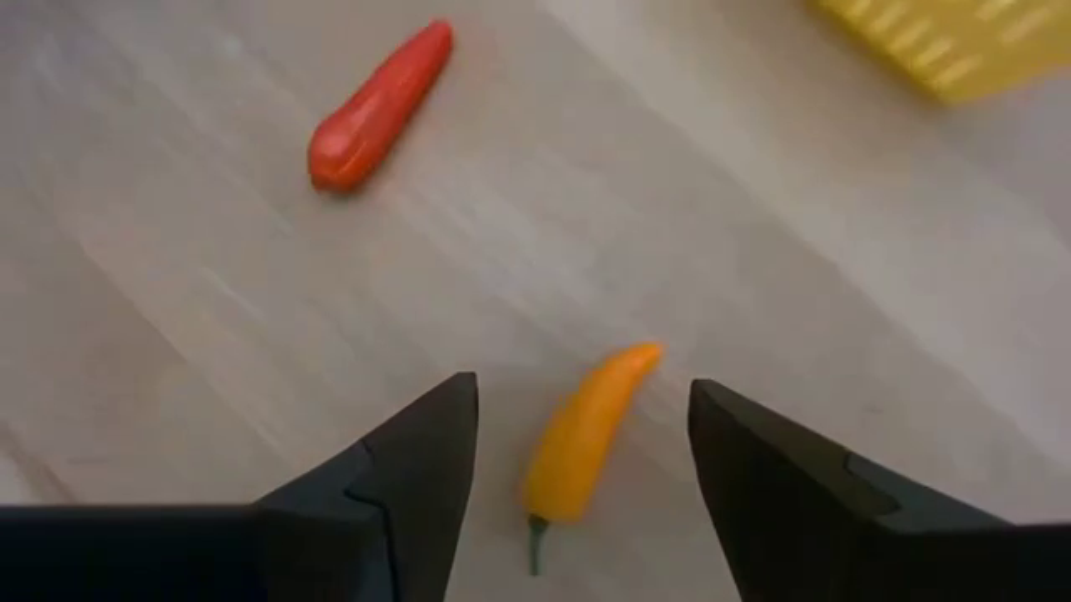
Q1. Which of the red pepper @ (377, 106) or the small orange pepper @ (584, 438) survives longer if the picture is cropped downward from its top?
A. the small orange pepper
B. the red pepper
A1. A.

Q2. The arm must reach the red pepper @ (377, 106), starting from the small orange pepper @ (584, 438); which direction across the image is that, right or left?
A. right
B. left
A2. B.

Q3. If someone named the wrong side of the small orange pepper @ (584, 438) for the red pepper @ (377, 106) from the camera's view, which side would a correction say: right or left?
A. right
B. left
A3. B.

